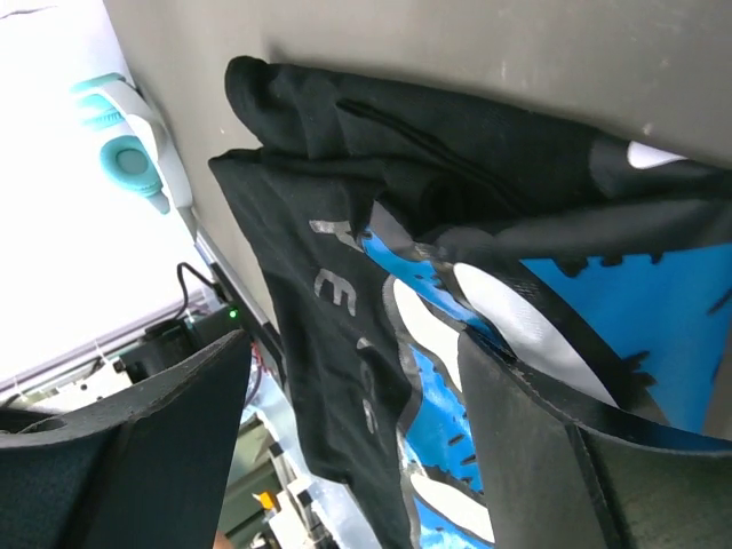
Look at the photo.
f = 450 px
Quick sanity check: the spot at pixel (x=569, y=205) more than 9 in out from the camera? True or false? false
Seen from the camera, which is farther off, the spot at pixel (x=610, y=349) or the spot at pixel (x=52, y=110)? spot at pixel (x=52, y=110)
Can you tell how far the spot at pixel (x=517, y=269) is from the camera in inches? 3.8
